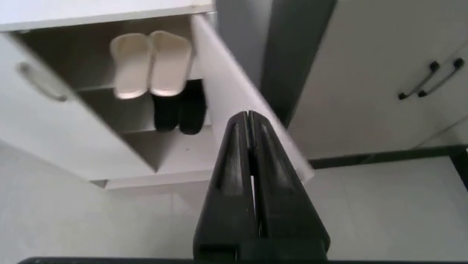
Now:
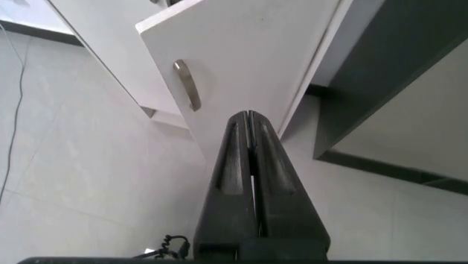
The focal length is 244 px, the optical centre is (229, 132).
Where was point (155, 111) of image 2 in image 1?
[107, 180]
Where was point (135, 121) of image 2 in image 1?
[88, 196]
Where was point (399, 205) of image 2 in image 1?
[348, 191]
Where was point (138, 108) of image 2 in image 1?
[87, 184]
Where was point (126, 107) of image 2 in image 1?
[74, 185]
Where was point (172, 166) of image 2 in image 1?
[137, 228]
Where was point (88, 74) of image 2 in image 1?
[26, 165]
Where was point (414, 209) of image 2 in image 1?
[361, 190]
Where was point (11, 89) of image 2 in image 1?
out of view
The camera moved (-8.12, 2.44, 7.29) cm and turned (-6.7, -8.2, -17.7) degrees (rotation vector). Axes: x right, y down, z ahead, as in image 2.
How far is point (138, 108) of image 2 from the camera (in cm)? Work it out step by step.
Match in image 1: (87, 184)
Lens distortion: small
Without the rotation = (87, 184) rotated by (6.7, 8.2, 17.7) degrees = (127, 116)
Shift in x = 127 - 138 = -11 px
Pixels from centre = 127 - 229 = -102 px
Depth = (focal length * move right - pixels from centre * move ahead) / shift = (244 * (-8.12) - (-102) * 7.29) / (-11) = (-1981.28 - (-743.58)) / (-11) = -1237.7 / (-11) = 112.5 cm
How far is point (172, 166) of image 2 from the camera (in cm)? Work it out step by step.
Match in image 1: (137, 228)
Lens distortion: small
Without the rotation = (137, 228) rotated by (6.7, 8.2, 17.7) degrees = (158, 169)
Shift in x = 158 - 172 = -14 px
Pixels from centre = 158 - 229 = -71 px
Depth = (focal length * move right - pixels from centre * move ahead) / shift = (244 * (-8.12) - (-71) * 7.29) / (-14) = (-1981.28 - (-517.59)) / (-14) = -1463.69 / (-14) = 104.5 cm
